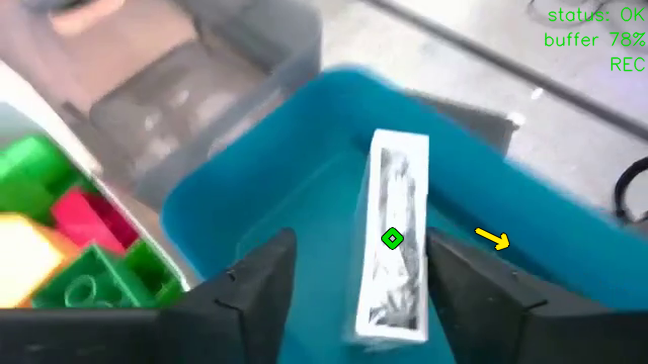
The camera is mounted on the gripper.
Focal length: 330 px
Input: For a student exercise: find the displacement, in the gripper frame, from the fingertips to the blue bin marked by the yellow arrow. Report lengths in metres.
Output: right 0.082, then down 0.032, then forward 0.050
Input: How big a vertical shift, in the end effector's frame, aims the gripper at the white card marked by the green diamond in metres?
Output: up 0.007
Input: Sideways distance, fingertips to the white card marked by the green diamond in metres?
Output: right 0.009
